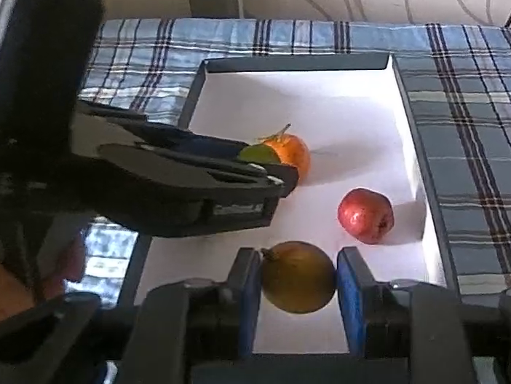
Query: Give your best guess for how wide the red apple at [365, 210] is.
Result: The red apple at [365, 210] has a width of 1.4 inches.
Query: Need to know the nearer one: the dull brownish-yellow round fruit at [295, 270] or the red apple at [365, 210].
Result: Of the red apple at [365, 210] and the dull brownish-yellow round fruit at [295, 270], the one nearer the lens is the dull brownish-yellow round fruit.
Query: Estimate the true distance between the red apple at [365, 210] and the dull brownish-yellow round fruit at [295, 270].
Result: In the real scene, the red apple at [365, 210] and the dull brownish-yellow round fruit at [295, 270] are separated by 7.6 inches, point to point.
